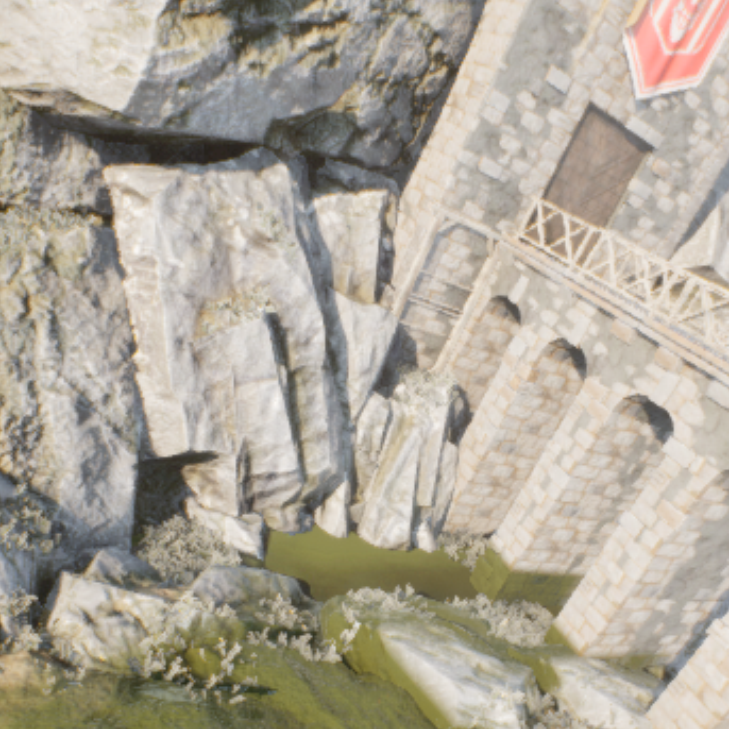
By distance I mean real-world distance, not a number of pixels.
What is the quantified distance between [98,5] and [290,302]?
256 inches

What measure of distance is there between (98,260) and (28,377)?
297 centimetres

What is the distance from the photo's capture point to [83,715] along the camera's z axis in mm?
9345

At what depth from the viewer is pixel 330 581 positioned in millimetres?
15821

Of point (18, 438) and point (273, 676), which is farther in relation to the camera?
point (18, 438)

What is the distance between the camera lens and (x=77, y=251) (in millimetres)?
14970

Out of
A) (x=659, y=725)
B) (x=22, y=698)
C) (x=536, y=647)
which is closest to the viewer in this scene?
(x=22, y=698)

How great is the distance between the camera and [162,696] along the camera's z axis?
10024mm

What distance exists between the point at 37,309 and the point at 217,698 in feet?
27.5

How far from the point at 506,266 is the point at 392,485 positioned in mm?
7057

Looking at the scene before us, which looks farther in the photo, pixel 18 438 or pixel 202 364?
pixel 202 364

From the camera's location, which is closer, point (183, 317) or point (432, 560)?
point (183, 317)

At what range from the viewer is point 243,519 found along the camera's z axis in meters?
16.1

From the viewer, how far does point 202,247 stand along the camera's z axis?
52.5 ft

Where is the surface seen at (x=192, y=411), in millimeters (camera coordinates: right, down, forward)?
(-3742, 1141, 15303)

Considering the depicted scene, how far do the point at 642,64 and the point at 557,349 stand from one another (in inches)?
315

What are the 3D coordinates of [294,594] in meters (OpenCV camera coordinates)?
(-1.52, 5.08, 14.43)

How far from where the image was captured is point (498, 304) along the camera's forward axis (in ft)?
66.8

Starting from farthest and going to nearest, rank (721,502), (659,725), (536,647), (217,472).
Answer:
(217,472), (536,647), (721,502), (659,725)

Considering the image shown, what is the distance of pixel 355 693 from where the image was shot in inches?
437

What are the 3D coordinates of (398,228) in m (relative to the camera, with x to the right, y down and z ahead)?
(1.06, -3.74, 20.48)

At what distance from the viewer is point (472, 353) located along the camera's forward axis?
20929mm

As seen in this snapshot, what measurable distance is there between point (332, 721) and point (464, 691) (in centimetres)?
249
